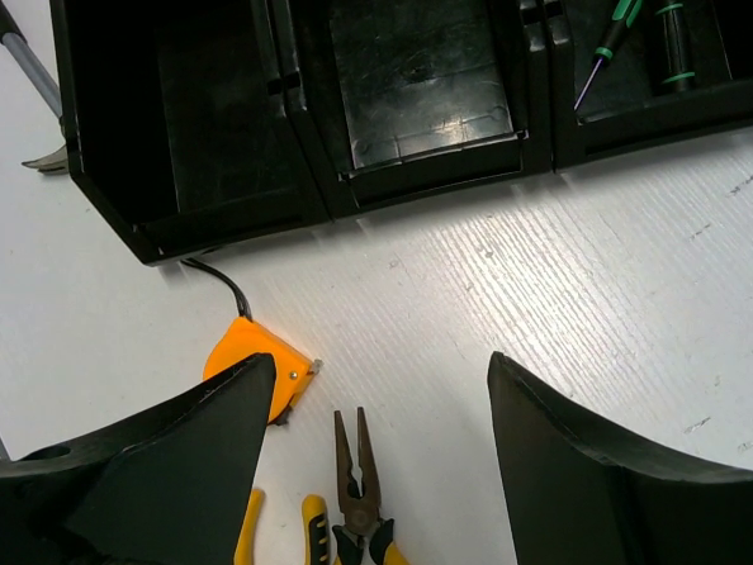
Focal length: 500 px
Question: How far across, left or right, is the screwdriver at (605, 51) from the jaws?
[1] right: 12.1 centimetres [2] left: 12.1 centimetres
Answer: [1] right: 12.1 centimetres

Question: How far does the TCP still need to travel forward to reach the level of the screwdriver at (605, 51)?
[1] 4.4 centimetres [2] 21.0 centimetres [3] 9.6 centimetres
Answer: [2] 21.0 centimetres

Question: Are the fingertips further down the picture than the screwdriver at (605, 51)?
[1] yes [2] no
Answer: [1] yes

